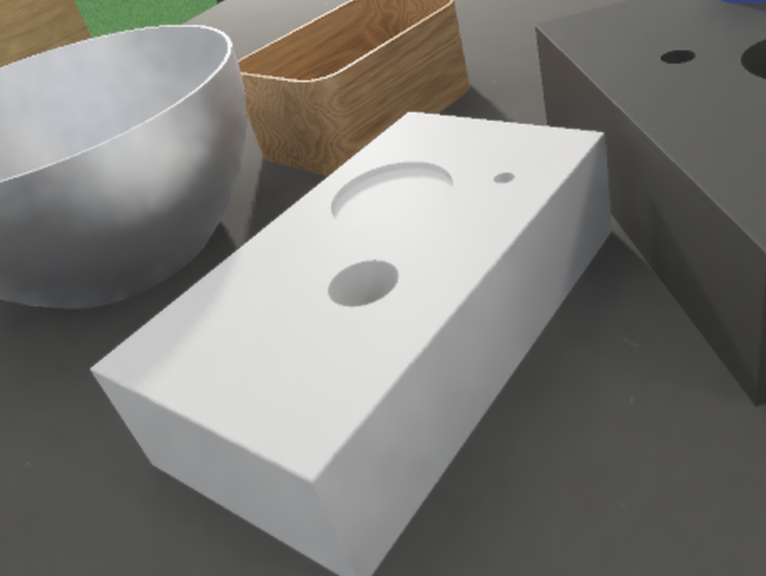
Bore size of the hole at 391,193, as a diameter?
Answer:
1.9 in
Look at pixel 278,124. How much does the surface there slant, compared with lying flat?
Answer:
90°
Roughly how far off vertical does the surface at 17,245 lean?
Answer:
14°
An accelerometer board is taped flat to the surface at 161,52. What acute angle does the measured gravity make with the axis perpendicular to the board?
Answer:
83°
